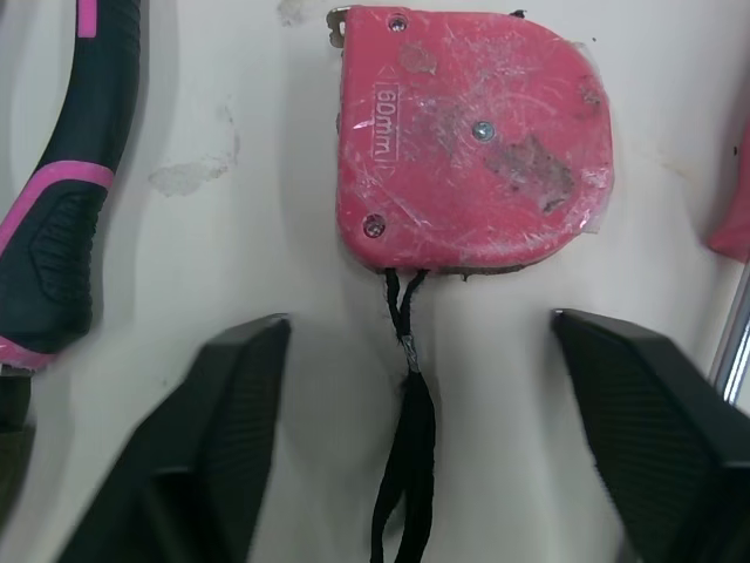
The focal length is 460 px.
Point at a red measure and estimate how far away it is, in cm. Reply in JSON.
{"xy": [469, 141], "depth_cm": 9.5}
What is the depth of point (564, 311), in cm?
10.0
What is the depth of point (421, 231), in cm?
9.2
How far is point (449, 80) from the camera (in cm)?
9.7
